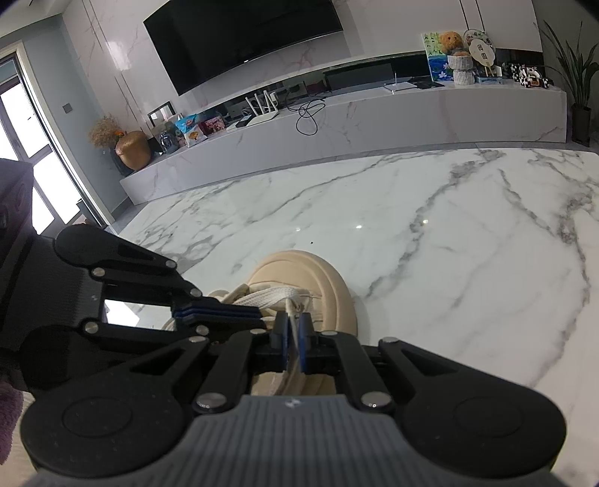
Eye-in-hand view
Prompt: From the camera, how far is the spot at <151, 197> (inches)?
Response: 89.5 inches

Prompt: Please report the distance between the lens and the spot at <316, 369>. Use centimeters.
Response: 9.6 centimeters

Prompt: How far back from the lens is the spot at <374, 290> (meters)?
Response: 0.268 meters

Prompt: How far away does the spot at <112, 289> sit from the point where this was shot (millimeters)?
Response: 140 millimeters

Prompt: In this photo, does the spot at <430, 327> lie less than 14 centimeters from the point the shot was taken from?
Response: no

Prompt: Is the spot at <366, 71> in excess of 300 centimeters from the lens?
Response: no

